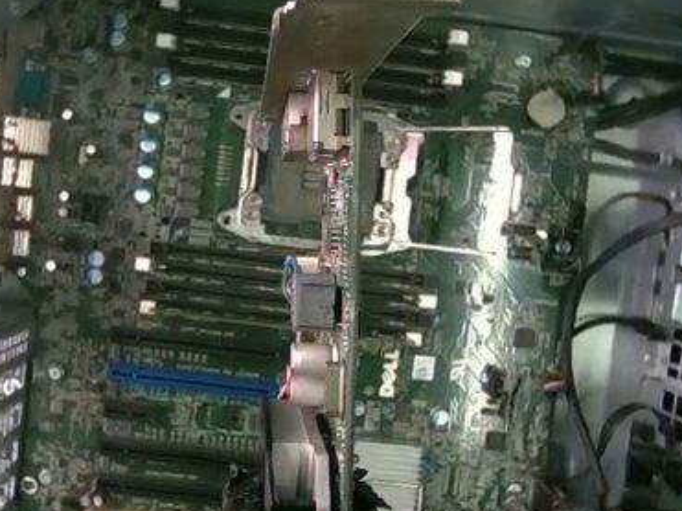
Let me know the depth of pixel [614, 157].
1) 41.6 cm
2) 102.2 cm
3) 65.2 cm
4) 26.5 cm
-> 1)
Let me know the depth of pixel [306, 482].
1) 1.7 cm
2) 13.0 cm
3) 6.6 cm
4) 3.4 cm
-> 2)
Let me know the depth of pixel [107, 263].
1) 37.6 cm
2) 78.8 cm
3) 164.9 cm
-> 1)
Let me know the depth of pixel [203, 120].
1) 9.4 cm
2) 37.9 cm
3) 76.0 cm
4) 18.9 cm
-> 2)
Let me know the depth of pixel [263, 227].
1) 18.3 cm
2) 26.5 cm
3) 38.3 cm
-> 3)
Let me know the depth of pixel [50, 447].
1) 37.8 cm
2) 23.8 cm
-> 1)
